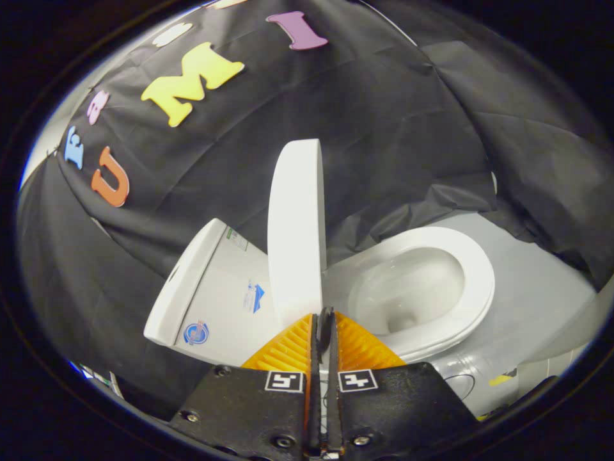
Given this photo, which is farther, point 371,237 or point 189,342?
point 371,237

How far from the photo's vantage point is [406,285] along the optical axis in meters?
0.498

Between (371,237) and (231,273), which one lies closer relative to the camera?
(231,273)

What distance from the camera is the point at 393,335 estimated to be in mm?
297

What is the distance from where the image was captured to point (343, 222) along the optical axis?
106.8 cm

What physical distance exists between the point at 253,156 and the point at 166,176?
17.76 inches

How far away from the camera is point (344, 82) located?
604 mm

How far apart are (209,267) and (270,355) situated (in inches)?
13.66

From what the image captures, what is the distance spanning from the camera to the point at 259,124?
71.3 cm

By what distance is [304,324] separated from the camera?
0.121m

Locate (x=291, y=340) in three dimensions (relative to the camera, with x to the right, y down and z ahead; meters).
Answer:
(-0.011, 0.073, 0.103)

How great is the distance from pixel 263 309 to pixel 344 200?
0.726 meters

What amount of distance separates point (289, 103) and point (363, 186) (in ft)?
1.845

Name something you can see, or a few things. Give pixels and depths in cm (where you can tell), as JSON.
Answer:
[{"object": "toilet lid", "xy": [295, 225]}, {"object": "white cistern", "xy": [211, 301], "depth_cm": 33.8}, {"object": "pale grey floor", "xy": [536, 288]}, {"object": "toilet seat", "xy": [472, 268], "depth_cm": 30.0}, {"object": "bowl", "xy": [409, 288], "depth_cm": 49.9}]

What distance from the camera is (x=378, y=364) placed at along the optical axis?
73mm

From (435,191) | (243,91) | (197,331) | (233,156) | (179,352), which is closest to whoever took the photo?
(179,352)

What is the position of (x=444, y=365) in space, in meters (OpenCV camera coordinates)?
(0.461, 0.542, 0.427)

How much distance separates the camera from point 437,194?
38.14 inches
